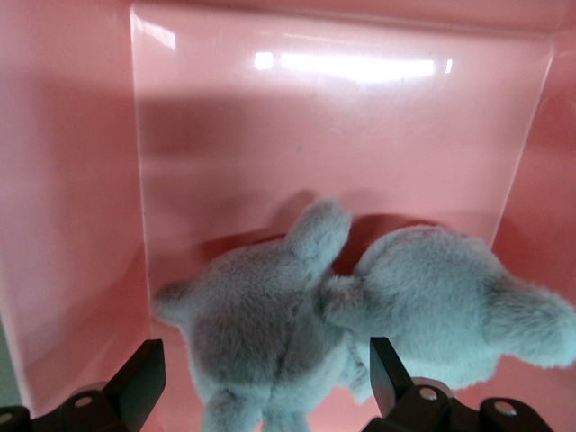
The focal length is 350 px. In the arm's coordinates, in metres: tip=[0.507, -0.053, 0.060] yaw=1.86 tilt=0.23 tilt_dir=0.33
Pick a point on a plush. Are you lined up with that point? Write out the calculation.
Plush: at (276, 328)
Spot straight below the gripper: (267, 344)
Offset right in the picture ≈ 0.004 m
Offset up in the picture ≈ 0.011 m
Picture right, in the arm's axes = (cos(yaw), sin(yaw)) = (cos(1.86), sin(1.86)) = (-0.285, 0.958)
Picture up, in the arm's axes = (-sin(yaw), cos(yaw)) = (-0.958, -0.285)
Move = offset right × picture right + offset up × picture up = 0.004 × (-0.285, 0.958) + 0.011 × (-0.958, -0.285) = (-0.012, 0.001) m
New position = tip + move = (0.507, -0.053) + (-0.012, 0.001) = (0.495, -0.052) m
Distance to move = √((-0.012)² + 0.001²) = 0.012 m
Lined up (within 0.02 m)? 0.012 < 0.02, so yes
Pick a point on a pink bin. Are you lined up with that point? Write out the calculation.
Pink bin: at (173, 130)
Spot straight below the gripper: (267, 344)
Offset right in the picture ≈ -0.050 m
Offset up in the picture ≈ 0.093 m
Picture right, in the arm's axes = (cos(yaw), sin(yaw)) = (cos(1.86), sin(1.86)) = (-0.285, 0.958)
Picture up, in the arm's axes = (-sin(yaw), cos(yaw)) = (-0.958, -0.285)
Move = offset right × picture right + offset up × picture up = -0.050 × (-0.285, 0.958) + 0.093 × (-0.958, -0.285) = (-0.075, -0.074) m
New position = tip + move = (0.507, -0.053) + (-0.075, -0.074) = (0.432, -0.127) m
Distance to move = √((-0.075)² + (-0.074)²) = 0.105 m
Lined up (within 0.02 m)? 0.105 ≥ 0.02, so no
